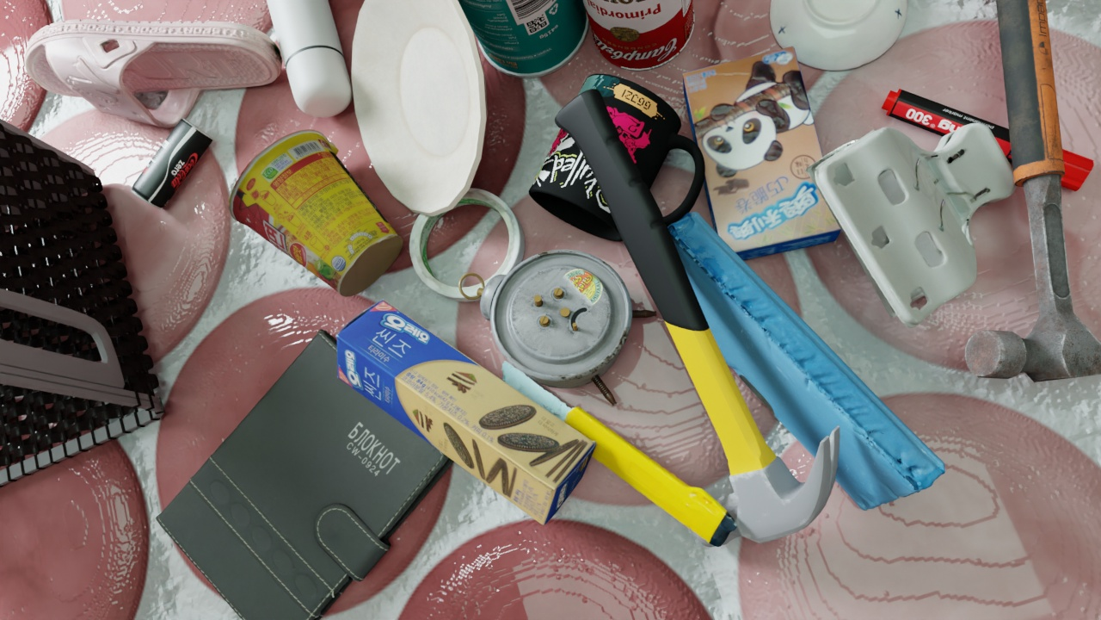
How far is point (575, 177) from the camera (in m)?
0.556
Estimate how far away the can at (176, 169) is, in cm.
71.7
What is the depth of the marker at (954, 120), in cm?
57.6
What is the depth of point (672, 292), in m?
0.513
